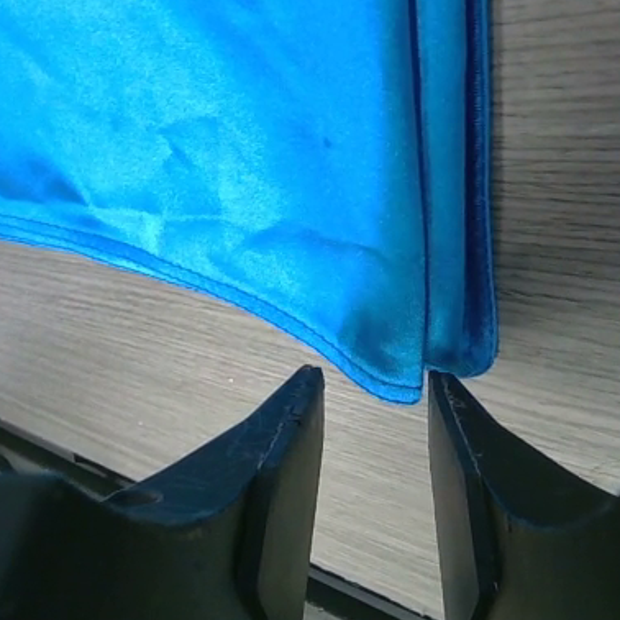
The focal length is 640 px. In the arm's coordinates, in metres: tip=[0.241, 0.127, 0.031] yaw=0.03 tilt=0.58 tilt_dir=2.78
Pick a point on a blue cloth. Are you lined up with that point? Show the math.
Blue cloth: pixel (230, 105)
Going straight down, the gripper lands at: (393, 359)
Error right in the image ≈ -0.046 m
Error up in the image ≈ 0.052 m
Image right, in the arm's axes = (cos(yaw), sin(yaw)) = (cos(0.03), sin(0.03)) = (1.000, 0.030)
Image up, in the arm's axes = (-sin(yaw), cos(yaw)) = (-0.030, 1.000)
Move = error right · image right + error up · image up = -0.046 · (1.000, 0.030) + 0.052 · (-0.030, 1.000) = (-0.048, 0.051) m
Goal = tip + move = (0.241, 0.127) + (-0.048, 0.051) = (0.193, 0.178) m
Distance to move = √((-0.048)² + 0.051²) = 0.070 m
Lined up (within 0.02 m)? 0.070 ≥ 0.02, so no
